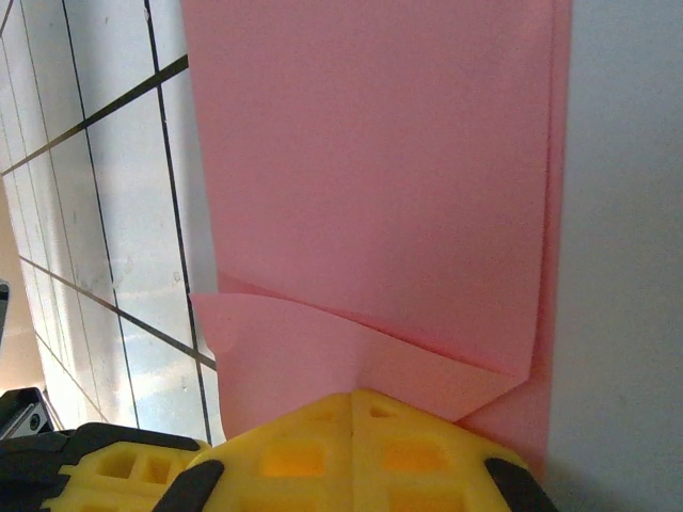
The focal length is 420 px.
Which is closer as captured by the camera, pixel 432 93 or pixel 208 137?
pixel 432 93

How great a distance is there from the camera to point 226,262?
0.13m

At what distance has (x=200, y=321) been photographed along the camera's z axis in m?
0.14

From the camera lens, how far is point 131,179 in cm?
17.9

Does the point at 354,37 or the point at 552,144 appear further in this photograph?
the point at 354,37

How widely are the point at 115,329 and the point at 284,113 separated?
20.2cm

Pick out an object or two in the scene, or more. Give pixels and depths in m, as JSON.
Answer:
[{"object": "paper", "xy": [375, 192], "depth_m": 0.081}]

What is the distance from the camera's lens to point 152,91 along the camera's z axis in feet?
0.48

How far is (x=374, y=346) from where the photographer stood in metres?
0.09

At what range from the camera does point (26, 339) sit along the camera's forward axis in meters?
0.58

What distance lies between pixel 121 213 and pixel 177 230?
2.48 inches

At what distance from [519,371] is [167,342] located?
0.515 feet

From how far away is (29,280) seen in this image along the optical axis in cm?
49.2

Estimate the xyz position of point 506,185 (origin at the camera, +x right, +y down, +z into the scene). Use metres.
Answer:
(0.024, -0.011, 0.062)

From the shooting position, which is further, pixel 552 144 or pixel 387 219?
pixel 387 219

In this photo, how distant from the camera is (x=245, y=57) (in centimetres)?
10.3

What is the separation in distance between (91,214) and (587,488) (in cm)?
25.7

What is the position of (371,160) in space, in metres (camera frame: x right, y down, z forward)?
(0.006, -0.019, 0.080)
